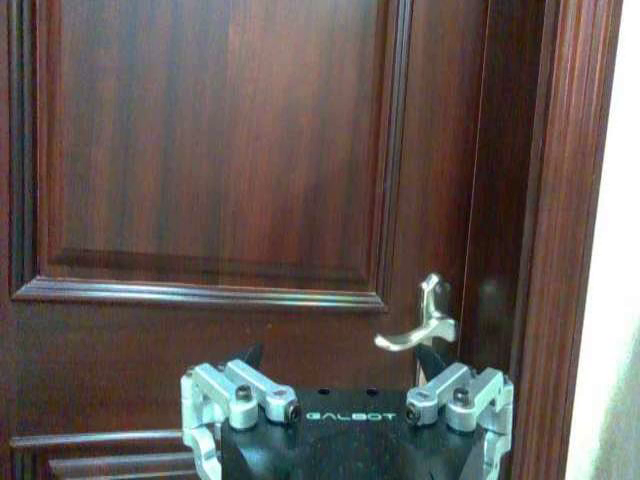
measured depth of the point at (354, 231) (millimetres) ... 473
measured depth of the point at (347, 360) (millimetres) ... 479
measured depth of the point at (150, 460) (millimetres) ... 436
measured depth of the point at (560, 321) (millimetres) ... 399
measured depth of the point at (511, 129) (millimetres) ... 431
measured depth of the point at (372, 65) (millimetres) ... 461
